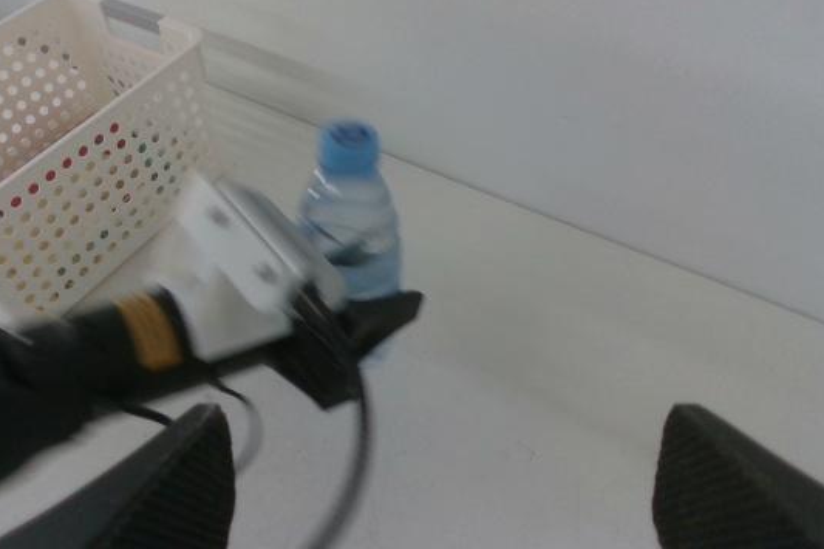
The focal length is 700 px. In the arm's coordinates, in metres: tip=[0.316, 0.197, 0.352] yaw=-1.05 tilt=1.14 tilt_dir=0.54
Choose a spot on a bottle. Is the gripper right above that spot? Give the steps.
Bottle: pixel (350, 221)
Where the gripper would land: below the image
Gap right in the image ≈ -0.041 m
Gap up in the image ≈ 0.208 m
Image right, in the arm's axes = (cos(yaw), sin(yaw)) = (cos(-1.05), sin(-1.05)) = (0.498, -0.867)
Image up, in the arm's axes = (-sin(yaw), cos(yaw)) = (0.867, 0.498)
Move = gap right * image right + gap up * image up = -0.041 * (0.498, -0.867) + 0.208 * (0.867, 0.498) = (0.160, 0.139) m
New position = tip + move = (0.316, 0.197) + (0.160, 0.139) = (0.476, 0.336) m
Distance to move = sqrt(0.160^2 + 0.139^2) = 0.212 m
Lined up (within 0.02 m)? 0.212 >= 0.02, so no
